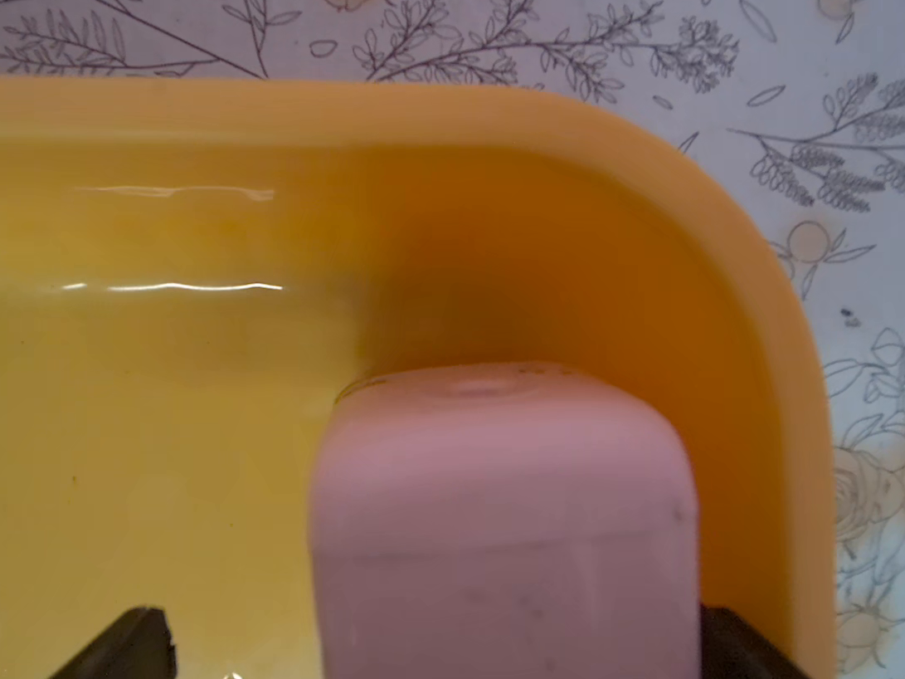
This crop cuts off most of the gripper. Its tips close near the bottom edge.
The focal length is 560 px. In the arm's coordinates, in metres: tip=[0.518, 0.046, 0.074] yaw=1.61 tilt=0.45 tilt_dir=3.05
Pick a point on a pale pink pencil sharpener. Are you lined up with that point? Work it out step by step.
Pale pink pencil sharpener: at (507, 501)
Spot straight below the gripper: (425, 647)
Gap right in the image ≈ 0.009 m
Gap up in the image ≈ 0.031 m
Image right, in the arm's axes = (cos(yaw), sin(yaw)) = (cos(1.61), sin(1.61)) = (-0.039, 0.999)
Image up, in the arm's axes = (-sin(yaw), cos(yaw)) = (-0.999, -0.039)
Move = gap right × image right + gap up × image up = 0.009 × (-0.039, 0.999) + 0.031 × (-0.999, -0.039) = (-0.031, 0.008) m
Goal = tip + move = (0.518, 0.046) + (-0.031, 0.008) = (0.487, 0.054) m
Length of the move = √((-0.031)² + 0.008²) = 0.032 m
Lined up (within 0.02 m)? 0.032 ≥ 0.02, so no
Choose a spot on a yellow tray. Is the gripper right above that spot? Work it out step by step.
Yellow tray: at (9, 315)
Spot straight below the gripper: (425, 647)
Gap right in the image ≈ -0.103 m
Gap up in the image ≈ 0.053 m
Image right, in the arm's axes = (cos(yaw), sin(yaw)) = (cos(1.61), sin(1.61)) = (-0.039, 0.999)
Image up, in the arm's axes = (-sin(yaw), cos(yaw)) = (-0.999, -0.039)
Move = gap right × image right + gap up × image up = -0.103 × (-0.039, 0.999) + 0.053 × (-0.999, -0.039) = (-0.049, -0.105) m
Goal = tip + move = (0.518, 0.046) + (-0.049, -0.105) = (0.469, -0.059) m
Length of the move = √((-0.049)² + (-0.105)²) = 0.116 m
Lined up (within 0.02 m)? 0.116 ≥ 0.02, so no
